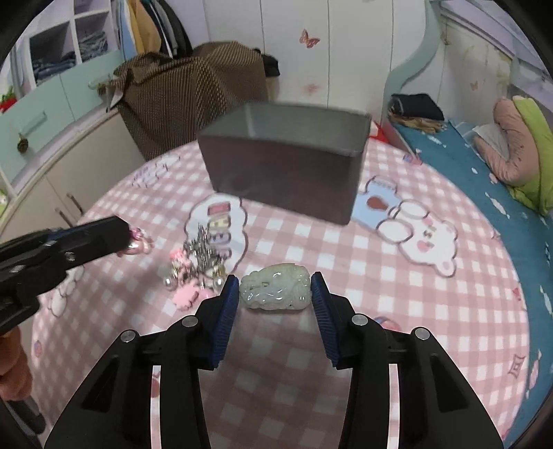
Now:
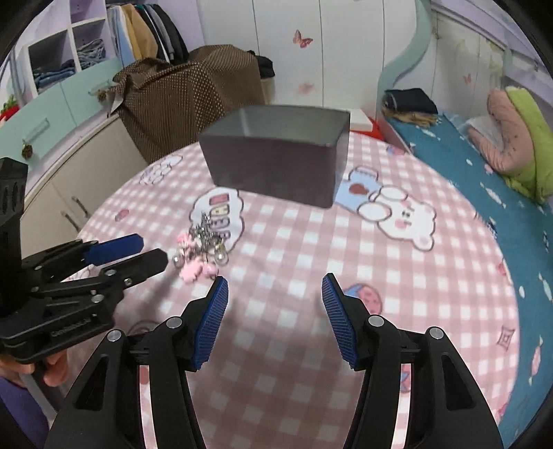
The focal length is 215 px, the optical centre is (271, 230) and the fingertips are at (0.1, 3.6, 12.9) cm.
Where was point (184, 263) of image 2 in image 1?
[178, 287]
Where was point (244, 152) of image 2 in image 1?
[249, 155]
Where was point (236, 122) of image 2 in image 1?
[240, 121]
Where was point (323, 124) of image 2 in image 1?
[344, 128]
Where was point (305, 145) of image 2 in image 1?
[320, 151]
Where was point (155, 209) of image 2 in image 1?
[147, 216]
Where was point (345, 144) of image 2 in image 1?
[365, 152]
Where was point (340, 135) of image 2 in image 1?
[366, 142]
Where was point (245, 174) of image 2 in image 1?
[249, 181]
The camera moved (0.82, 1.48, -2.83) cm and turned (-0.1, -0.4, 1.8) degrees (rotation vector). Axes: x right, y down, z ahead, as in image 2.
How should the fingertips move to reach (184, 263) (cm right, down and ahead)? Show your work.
Match in image 1: (178, 287)
Lens distortion: too large to triangulate
Depth ≈ 18.0 cm
Right of the camera ≈ -7.8 cm
Down from the camera ≈ 3.0 cm
From the fingertips = (right, down, depth) − fingertips = (-7.8, 3.0, 18.0) − (0.1, 3.6, 12.9) = (-7.9, -0.6, 5.1) cm
If I closed now, would that point be between the fingertips? no
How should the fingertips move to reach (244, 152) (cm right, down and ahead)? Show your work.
Match in image 1: (249, 155)
Lens distortion: small
With the camera's turn undone = (249, 155) rotated by (0.1, 0.4, -1.8) degrees = (248, 155)
Disparity in x = 248 − 244 = 4 px, too small to triangulate
Depth ≈ 19.1 cm
Right of the camera ≈ -2.5 cm
Down from the camera ≈ -7.3 cm
From the fingertips = (right, down, depth) − fingertips = (-2.5, -7.3, 19.1) − (0.1, 3.6, 12.9) = (-2.6, -10.9, 6.2) cm
If I closed now, would that point be between the fingertips? no
